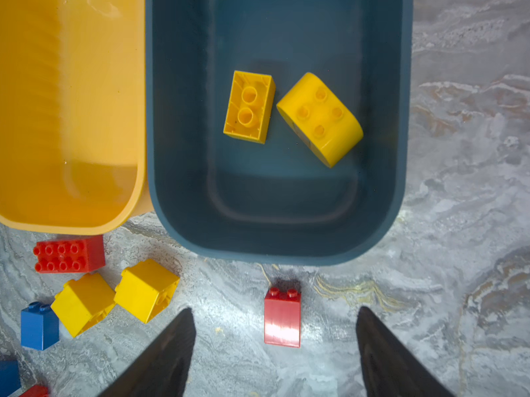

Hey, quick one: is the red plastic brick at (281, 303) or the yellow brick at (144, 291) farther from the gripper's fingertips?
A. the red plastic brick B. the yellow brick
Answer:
B
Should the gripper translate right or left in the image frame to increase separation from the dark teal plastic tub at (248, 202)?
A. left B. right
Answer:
B
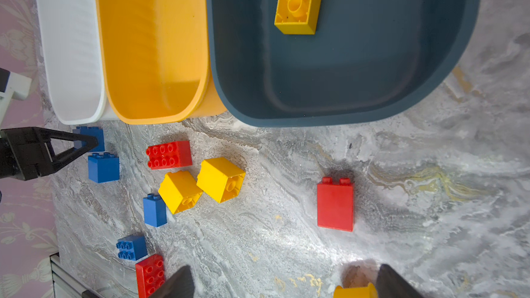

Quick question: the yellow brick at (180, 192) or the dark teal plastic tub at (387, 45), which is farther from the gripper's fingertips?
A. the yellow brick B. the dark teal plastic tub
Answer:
A
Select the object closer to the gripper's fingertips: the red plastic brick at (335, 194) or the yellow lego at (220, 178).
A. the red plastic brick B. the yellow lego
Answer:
A
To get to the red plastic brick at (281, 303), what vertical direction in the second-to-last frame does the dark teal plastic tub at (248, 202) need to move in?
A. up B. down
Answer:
B
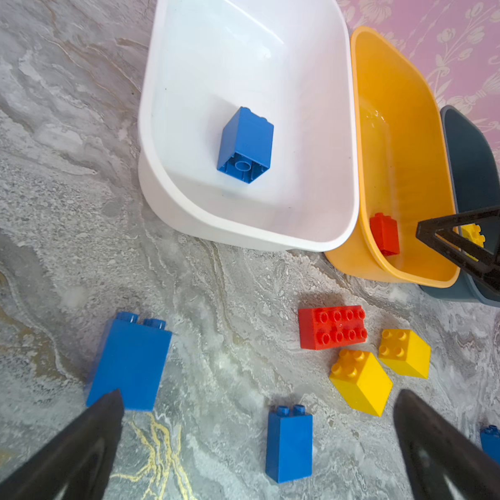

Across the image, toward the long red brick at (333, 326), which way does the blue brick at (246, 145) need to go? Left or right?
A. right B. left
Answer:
A
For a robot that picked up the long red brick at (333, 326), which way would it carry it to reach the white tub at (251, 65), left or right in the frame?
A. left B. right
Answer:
A
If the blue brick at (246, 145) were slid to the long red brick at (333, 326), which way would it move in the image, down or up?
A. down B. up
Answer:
A
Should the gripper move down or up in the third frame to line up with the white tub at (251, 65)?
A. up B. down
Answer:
A
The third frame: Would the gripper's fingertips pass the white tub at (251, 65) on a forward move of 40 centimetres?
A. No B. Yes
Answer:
B
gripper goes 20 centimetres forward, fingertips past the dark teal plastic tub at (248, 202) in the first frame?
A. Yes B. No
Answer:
A
